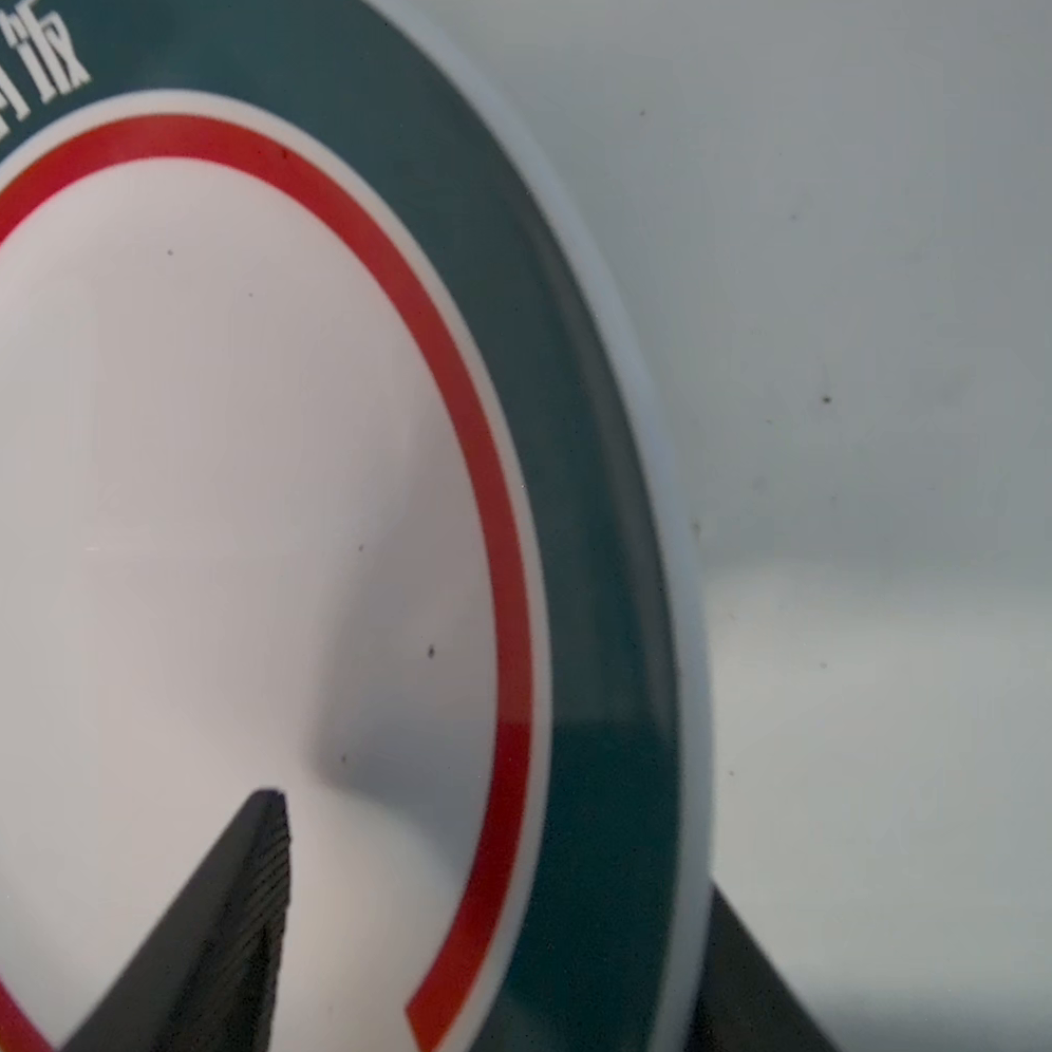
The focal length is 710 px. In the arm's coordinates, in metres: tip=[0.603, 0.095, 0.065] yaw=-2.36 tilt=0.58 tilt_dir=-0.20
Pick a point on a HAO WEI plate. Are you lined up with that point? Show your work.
HAO WEI plate: at (212, 482)
Where the gripper would land: (439, 827)
Offset right in the image ~ -0.039 m
Offset up in the image ~ 0.042 m
Image right, in the arm's axes = (cos(yaw), sin(yaw)) = (cos(-2.36), sin(-2.36)) = (-0.710, -0.704)
Image up, in the arm's axes = (-sin(yaw), cos(yaw)) = (0.704, -0.710)
Move = offset right * image right + offset up * image up = -0.039 * (-0.710, -0.704) + 0.042 * (0.704, -0.710) = (0.057, -0.002) m
New position = tip + move = (0.603, 0.095) + (0.057, -0.002) = (0.660, 0.093) m
Distance to move = sqrt(0.057**2 + (-0.002)**2) = 0.057 m
Lined up (within 0.02 m)? 0.057 >= 0.02, so no
